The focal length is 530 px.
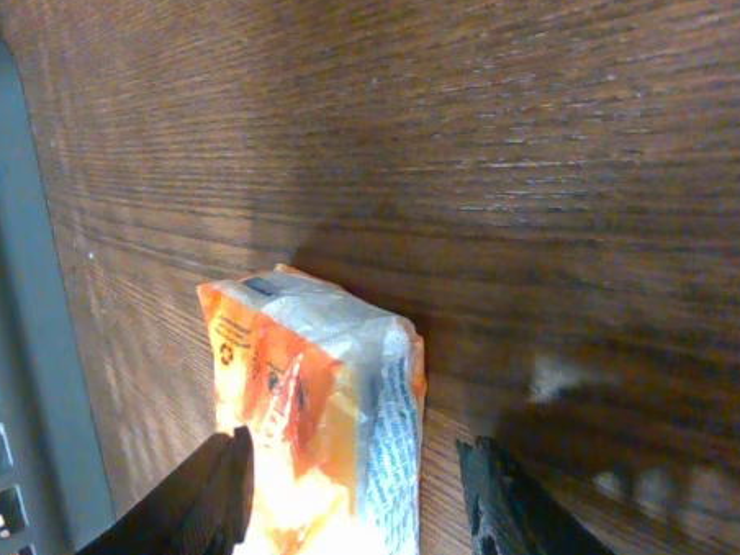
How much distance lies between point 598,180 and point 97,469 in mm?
338

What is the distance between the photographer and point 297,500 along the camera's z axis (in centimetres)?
9.6

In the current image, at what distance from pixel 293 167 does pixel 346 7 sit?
0.037 m

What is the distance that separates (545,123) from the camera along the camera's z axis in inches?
3.11

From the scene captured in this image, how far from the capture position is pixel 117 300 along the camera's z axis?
0.239 metres

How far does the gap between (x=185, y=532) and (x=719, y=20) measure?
0.292 ft

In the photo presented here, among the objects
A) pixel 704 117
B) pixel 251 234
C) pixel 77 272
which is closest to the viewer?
pixel 704 117

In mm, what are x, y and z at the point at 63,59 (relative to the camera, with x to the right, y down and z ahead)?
(-137, -98, 229)

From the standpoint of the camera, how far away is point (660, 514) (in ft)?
0.258

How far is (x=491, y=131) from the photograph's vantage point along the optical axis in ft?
0.280

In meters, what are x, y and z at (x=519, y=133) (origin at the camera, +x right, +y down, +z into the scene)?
(0.023, -0.022, 0.082)

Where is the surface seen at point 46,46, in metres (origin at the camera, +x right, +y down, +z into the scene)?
(-0.154, -0.110, 0.243)

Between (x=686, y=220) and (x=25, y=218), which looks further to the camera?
(x=25, y=218)

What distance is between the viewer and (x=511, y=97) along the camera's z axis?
82 mm

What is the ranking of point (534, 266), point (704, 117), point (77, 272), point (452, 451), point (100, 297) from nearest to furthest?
point (704, 117), point (534, 266), point (452, 451), point (100, 297), point (77, 272)

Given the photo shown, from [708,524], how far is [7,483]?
0.326 meters

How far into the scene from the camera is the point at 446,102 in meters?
0.090

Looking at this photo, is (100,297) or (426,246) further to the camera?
(100,297)

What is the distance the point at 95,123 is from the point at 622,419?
0.724 feet

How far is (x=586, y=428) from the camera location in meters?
0.084

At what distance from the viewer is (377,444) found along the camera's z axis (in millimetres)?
93

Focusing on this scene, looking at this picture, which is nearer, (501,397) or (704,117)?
(704,117)
